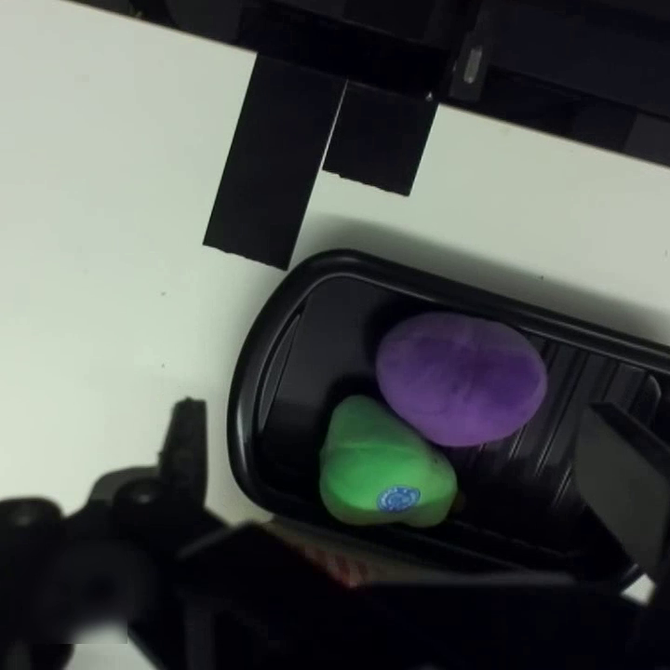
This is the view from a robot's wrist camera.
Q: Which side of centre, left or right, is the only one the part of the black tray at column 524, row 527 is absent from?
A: left
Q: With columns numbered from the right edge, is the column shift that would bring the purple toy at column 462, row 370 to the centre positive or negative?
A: positive
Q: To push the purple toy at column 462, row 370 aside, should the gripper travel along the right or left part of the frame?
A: right
